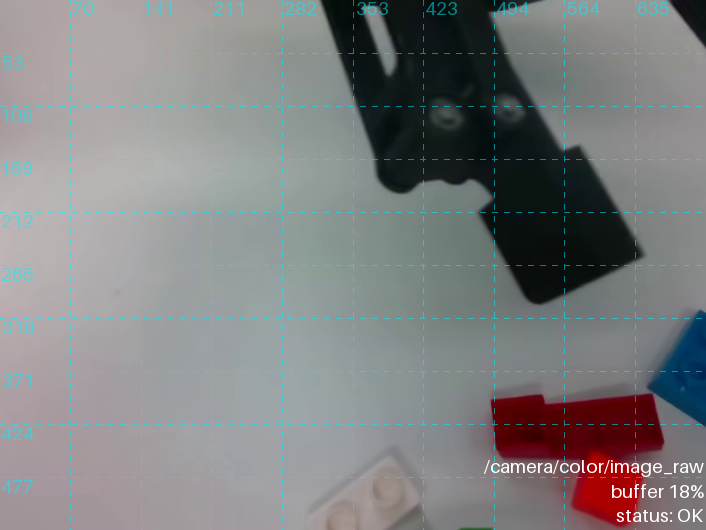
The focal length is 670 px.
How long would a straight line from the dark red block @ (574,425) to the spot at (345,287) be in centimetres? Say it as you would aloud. Nine centimetres
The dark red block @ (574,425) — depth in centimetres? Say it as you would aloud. Twenty centimetres
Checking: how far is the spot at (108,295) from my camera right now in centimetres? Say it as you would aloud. Twenty-three centimetres
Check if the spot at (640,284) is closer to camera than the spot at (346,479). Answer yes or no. No
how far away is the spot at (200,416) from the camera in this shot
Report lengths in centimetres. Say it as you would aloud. Twenty-one centimetres
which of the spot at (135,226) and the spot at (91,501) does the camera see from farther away The spot at (135,226)
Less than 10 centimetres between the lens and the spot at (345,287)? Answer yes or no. No
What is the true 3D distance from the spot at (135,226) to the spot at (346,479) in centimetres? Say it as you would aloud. Twelve centimetres
